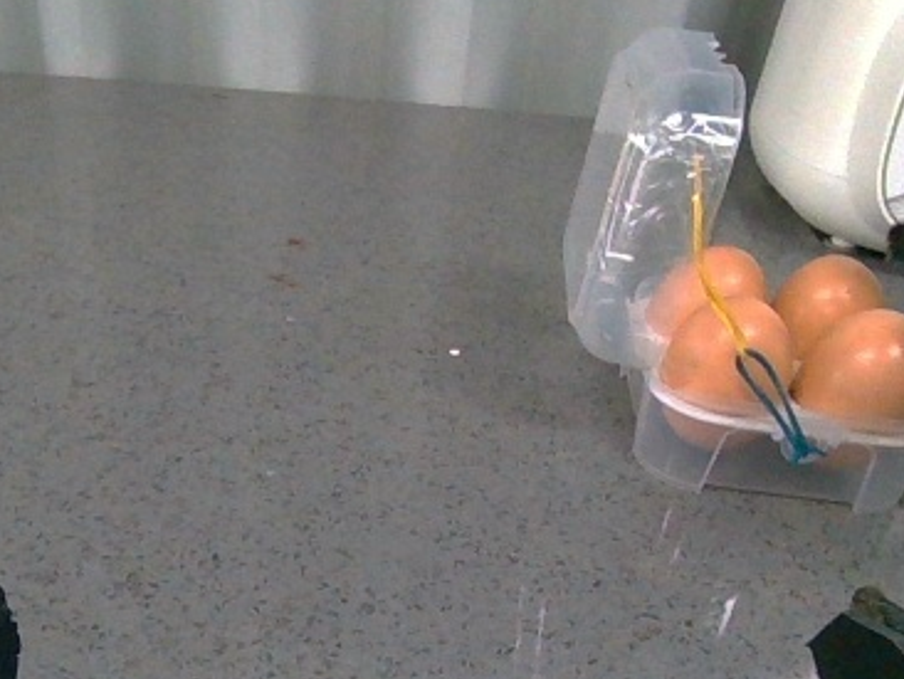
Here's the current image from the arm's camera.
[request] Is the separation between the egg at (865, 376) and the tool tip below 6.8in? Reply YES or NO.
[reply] NO.
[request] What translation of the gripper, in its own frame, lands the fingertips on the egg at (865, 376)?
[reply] Right by 6.5in, then down by 3.1in, then forward by 8.1in.
